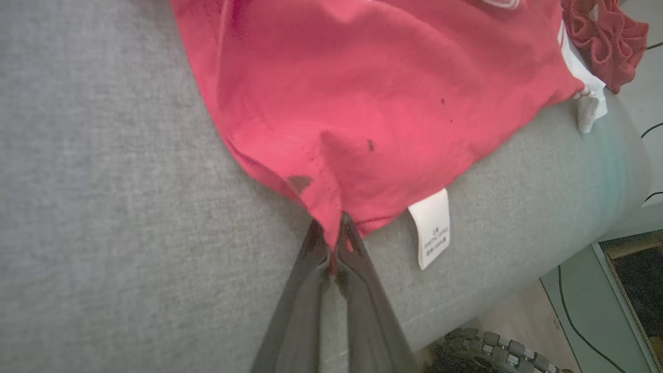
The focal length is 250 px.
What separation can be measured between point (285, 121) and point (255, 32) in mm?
33

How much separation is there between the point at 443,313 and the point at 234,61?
0.15 m

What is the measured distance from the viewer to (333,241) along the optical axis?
0.09m

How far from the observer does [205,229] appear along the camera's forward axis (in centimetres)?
8.5

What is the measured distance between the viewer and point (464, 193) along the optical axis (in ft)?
0.48

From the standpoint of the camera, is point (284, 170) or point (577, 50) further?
point (577, 50)

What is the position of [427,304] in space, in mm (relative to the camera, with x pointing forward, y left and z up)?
(125, -48, -53)

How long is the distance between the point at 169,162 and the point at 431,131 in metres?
0.11

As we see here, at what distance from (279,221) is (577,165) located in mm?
283

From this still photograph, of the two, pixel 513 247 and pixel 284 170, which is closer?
pixel 284 170

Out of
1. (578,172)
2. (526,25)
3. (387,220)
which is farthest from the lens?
(578,172)

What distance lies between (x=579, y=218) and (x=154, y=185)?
30.7 centimetres

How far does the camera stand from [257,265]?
91 mm

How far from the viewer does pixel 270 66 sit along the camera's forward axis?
0.319 ft

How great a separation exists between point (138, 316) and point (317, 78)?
0.343 ft

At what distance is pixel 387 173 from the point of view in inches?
4.11

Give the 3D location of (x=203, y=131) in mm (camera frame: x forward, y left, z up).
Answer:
(89, 45, 23)

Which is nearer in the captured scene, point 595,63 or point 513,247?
point 513,247

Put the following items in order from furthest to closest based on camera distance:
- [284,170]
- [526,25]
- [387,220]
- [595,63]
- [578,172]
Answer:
1. [595,63]
2. [578,172]
3. [526,25]
4. [387,220]
5. [284,170]

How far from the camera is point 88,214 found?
2.80 inches

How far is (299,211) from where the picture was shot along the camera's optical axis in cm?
10.0

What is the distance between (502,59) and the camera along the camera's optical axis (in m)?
0.15

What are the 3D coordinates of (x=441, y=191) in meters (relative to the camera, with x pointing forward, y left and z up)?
(0.125, -0.054, 0.003)
